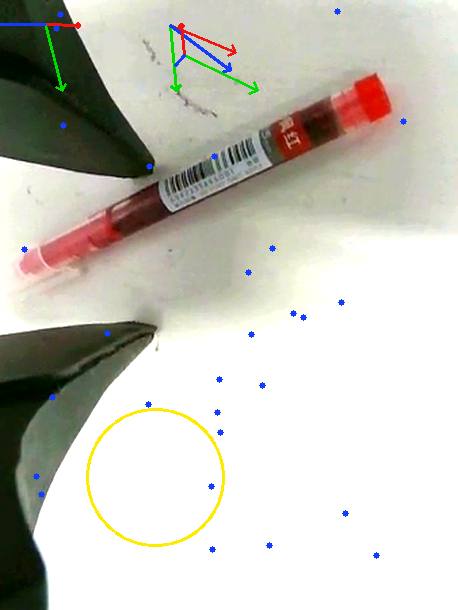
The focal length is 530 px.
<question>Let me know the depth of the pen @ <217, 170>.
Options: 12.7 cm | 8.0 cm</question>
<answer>12.7 cm</answer>
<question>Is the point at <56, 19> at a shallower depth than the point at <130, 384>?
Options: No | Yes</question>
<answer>Yes</answer>
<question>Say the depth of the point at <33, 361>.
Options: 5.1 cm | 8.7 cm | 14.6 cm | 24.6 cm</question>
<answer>8.7 cm</answer>
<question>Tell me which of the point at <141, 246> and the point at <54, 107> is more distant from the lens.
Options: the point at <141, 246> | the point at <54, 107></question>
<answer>the point at <141, 246></answer>
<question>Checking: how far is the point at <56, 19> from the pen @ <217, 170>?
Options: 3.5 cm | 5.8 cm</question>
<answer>5.8 cm</answer>
